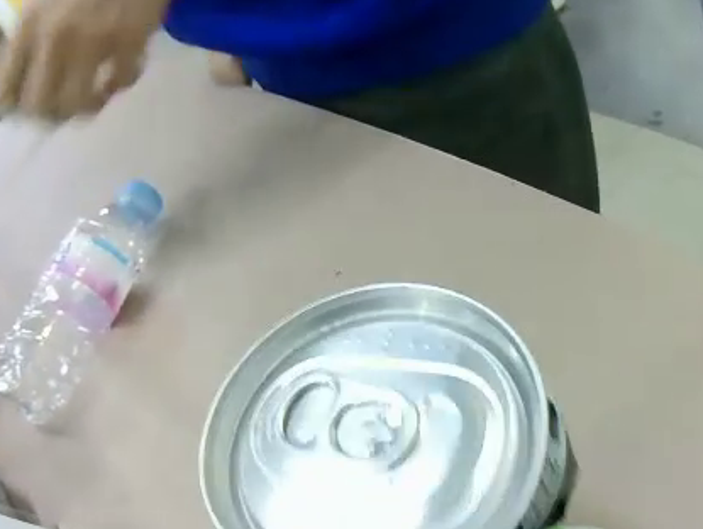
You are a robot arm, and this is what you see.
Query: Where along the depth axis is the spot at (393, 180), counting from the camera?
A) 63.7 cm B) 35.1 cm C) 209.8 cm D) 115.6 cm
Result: B
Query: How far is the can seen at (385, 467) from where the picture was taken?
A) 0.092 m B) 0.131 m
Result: A
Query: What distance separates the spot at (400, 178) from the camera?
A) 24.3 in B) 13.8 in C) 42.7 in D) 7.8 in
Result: B
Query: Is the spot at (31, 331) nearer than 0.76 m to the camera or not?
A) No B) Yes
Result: B
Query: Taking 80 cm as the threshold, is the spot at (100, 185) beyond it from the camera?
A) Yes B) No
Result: B
